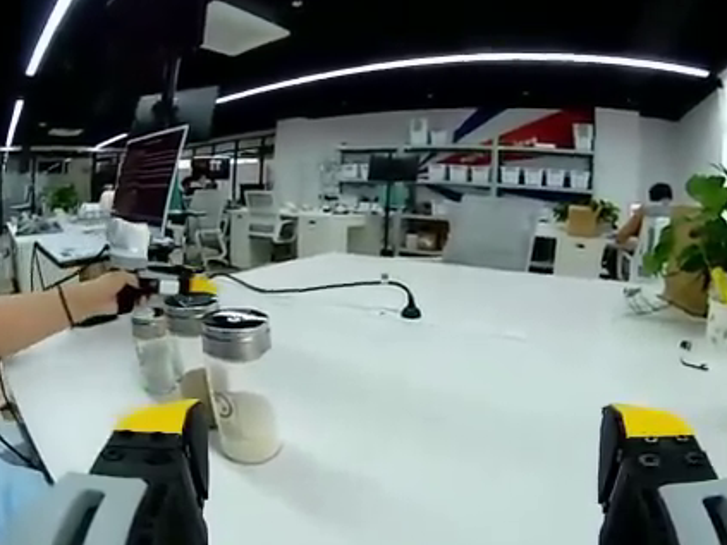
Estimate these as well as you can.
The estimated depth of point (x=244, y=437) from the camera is 0.255 metres.
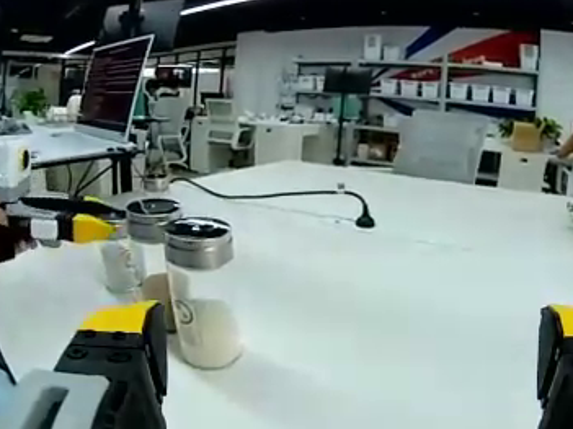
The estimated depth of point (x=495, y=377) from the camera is 0.239 metres.
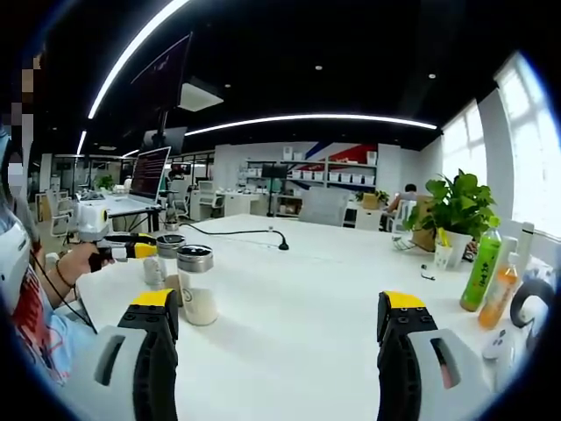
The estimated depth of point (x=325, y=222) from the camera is 1.594 metres.
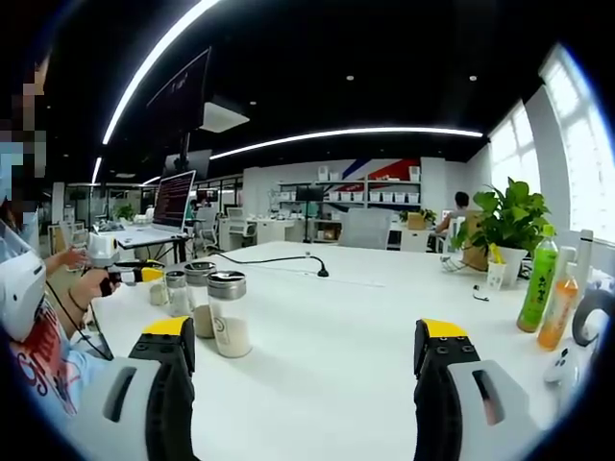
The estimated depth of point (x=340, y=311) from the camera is 0.401 metres.
